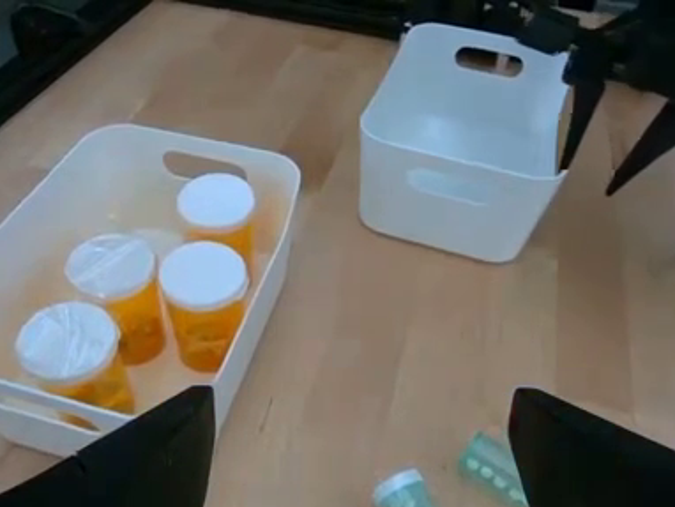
If this photo were mirrored left-to-right, would the bottle near x=66, y=345 then appear to the left of the white cap near x=204, y=276? No.
Once the picture is given a quarter turn to the right, is the white cap near x=204, y=276 positioned lower or higher than the bottle near x=66, y=345? Lower.
